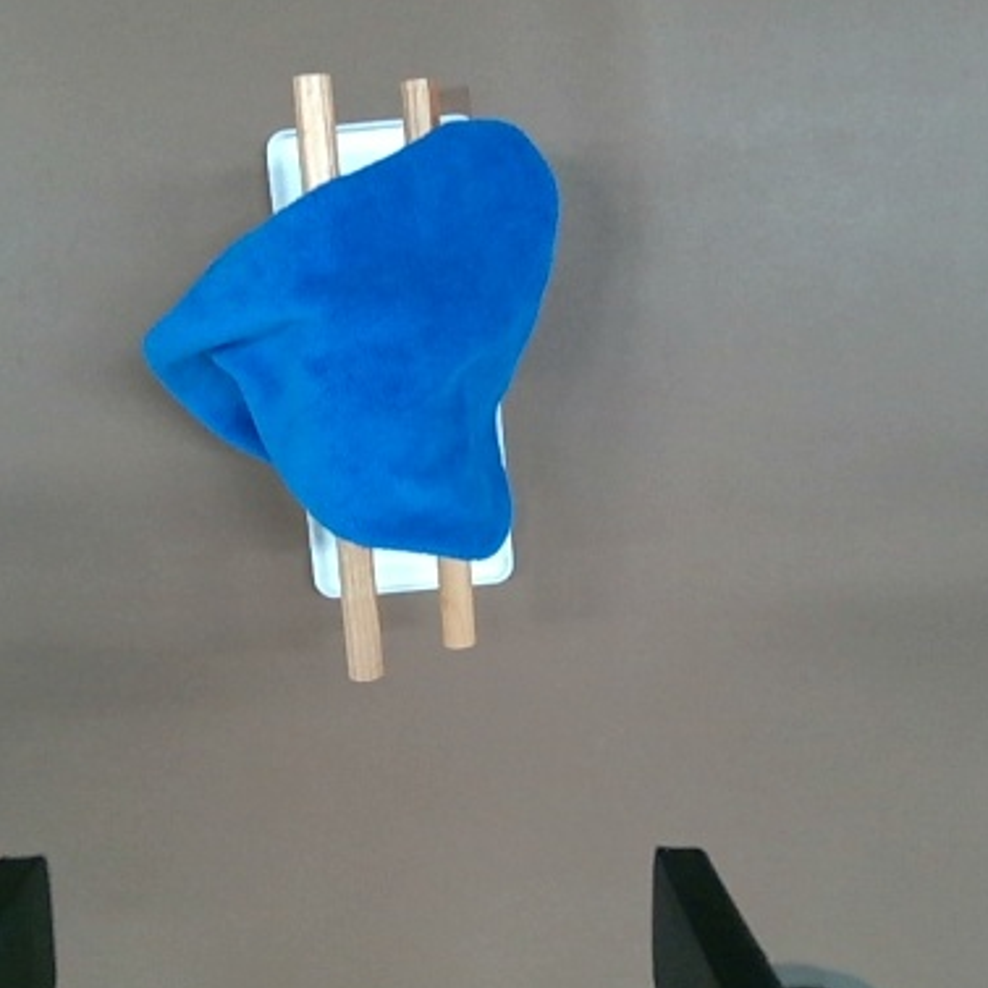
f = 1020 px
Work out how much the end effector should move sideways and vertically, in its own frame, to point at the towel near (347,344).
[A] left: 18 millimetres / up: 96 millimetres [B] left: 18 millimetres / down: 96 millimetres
[A]
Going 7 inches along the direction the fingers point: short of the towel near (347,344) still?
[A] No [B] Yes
[B]
